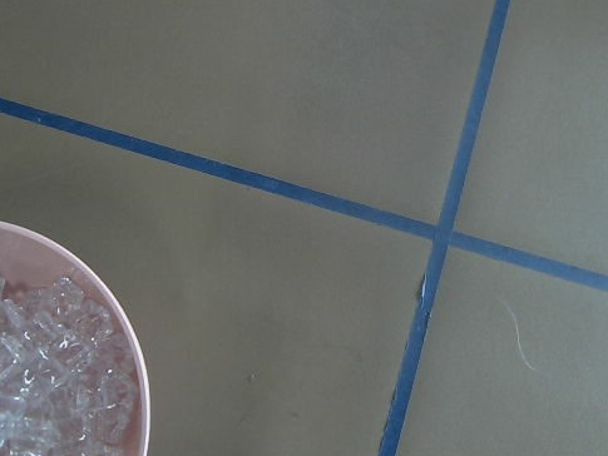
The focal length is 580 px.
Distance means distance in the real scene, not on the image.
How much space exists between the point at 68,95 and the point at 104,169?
61mm

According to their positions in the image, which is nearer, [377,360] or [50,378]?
[50,378]

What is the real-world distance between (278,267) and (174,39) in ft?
0.59

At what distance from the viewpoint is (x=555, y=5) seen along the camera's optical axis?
42.4 cm

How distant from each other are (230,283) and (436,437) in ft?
0.53

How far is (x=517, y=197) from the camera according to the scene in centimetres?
39.9

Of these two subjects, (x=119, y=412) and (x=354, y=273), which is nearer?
(x=119, y=412)

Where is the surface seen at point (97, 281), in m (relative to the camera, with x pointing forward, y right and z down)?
(0.289, -0.104, 0.027)

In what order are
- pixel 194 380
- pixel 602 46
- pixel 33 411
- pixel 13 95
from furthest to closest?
pixel 602 46
pixel 13 95
pixel 194 380
pixel 33 411

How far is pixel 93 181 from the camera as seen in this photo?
38.7cm

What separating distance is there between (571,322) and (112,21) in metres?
0.38

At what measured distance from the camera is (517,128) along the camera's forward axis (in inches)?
16.03

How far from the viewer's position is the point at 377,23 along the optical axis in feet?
1.36

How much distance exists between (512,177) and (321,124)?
0.13 m

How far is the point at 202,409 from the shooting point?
0.37 metres

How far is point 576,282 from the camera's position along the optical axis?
0.39m

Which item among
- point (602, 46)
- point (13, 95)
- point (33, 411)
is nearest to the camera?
point (33, 411)

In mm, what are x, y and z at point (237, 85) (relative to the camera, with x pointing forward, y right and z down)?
(403, -47, -100)

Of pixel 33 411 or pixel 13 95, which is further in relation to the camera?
pixel 13 95

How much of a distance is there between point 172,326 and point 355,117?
188 millimetres

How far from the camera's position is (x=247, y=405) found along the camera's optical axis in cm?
36.9

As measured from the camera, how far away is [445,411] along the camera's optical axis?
0.38m

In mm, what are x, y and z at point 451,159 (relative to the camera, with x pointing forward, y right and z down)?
(402, 101, -47)
